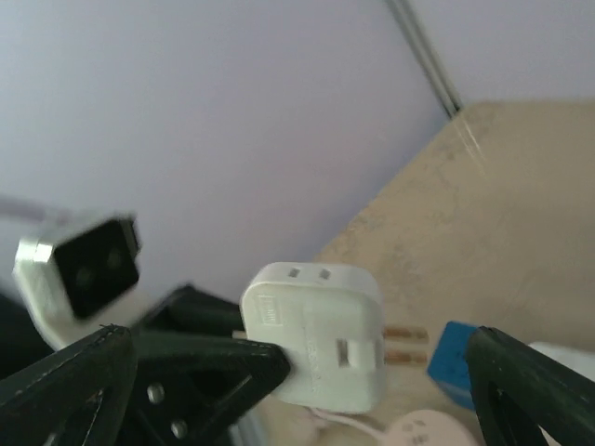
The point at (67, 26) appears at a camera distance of 0.525 m.
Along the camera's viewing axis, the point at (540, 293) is 0.401 m out.
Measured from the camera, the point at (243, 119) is 0.654 m away.
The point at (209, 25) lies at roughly 0.592 m from the camera.
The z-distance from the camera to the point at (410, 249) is 0.577 m.
